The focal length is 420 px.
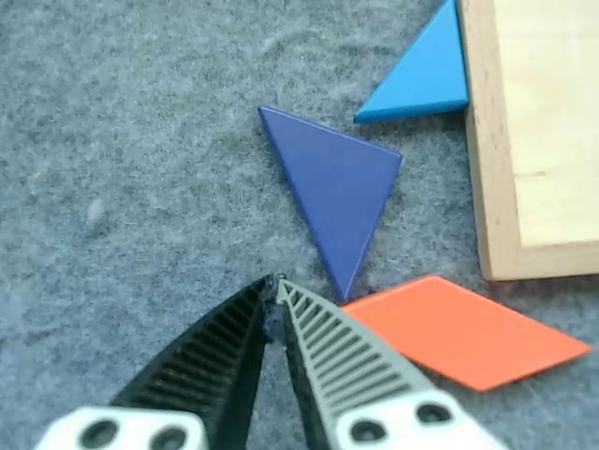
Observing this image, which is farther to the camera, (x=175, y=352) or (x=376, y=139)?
(x=376, y=139)

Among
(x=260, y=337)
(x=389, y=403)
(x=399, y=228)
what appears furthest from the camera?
(x=399, y=228)

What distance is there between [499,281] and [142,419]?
10.6cm

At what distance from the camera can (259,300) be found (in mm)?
116

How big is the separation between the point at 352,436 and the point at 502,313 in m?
0.070

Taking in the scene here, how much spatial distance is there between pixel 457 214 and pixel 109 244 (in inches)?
4.44

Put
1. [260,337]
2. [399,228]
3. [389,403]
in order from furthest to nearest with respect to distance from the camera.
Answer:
[399,228]
[260,337]
[389,403]

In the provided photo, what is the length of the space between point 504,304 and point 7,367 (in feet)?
0.532

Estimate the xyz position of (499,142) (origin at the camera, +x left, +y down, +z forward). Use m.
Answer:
(-0.059, -0.024, 0.124)

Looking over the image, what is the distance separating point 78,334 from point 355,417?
0.350ft

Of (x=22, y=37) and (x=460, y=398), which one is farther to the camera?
(x=22, y=37)

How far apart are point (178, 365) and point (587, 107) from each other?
0.446 ft

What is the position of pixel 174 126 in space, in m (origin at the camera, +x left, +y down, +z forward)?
(0.042, -0.033, 0.142)

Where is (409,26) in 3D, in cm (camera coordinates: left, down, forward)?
(-3.6, -6.4, 13.7)

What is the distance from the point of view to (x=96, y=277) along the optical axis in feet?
0.461

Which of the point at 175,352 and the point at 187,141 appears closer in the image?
the point at 175,352

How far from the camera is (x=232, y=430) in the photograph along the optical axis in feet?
0.281

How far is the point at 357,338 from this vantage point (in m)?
0.096

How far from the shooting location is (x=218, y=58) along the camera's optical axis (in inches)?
5.59

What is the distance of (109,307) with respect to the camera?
0.458ft

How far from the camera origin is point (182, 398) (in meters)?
0.082

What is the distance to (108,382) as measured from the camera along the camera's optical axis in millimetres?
138

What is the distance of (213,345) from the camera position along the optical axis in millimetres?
97
